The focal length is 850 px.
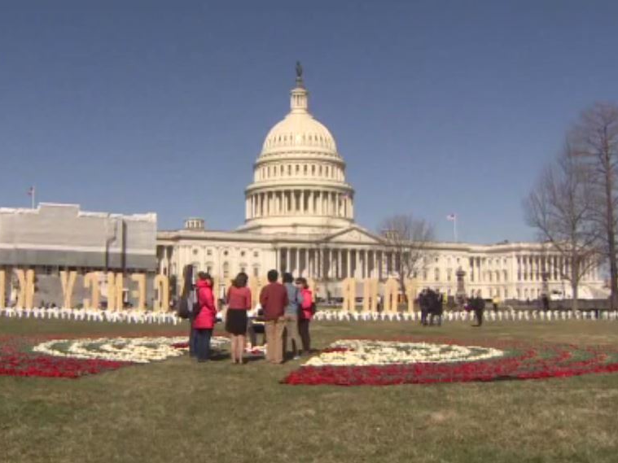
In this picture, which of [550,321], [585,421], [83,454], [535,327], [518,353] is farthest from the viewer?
[550,321]

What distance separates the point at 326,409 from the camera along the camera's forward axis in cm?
1272

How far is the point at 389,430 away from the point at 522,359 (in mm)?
9879

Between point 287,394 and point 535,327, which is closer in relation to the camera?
point 287,394

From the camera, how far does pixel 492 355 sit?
2166cm

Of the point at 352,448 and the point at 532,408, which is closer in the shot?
the point at 352,448

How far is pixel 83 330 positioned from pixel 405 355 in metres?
16.3

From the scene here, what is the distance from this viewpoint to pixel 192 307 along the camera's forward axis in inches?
803

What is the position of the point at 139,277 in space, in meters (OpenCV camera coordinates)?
(-10.16, 2.79, 50.53)

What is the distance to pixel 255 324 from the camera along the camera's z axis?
81.3 feet

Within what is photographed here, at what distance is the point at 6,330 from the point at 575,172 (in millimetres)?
39642

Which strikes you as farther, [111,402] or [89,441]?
[111,402]

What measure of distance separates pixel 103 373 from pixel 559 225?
48596 mm

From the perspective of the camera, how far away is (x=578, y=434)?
35.4 ft

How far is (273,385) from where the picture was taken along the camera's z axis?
15.5 m

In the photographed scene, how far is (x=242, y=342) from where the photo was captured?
19.4 metres

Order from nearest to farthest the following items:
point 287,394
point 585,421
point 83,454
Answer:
point 83,454 < point 585,421 < point 287,394

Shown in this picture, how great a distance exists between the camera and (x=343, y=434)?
10972 mm

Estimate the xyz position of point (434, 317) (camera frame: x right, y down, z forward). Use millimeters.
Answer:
(7727, 5332, 52879)

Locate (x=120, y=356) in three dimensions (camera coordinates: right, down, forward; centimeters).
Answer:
(-459, 307, 2055)

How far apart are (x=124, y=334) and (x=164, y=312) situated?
16.9m

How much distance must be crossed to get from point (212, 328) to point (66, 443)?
973cm

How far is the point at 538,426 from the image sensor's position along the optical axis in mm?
11294
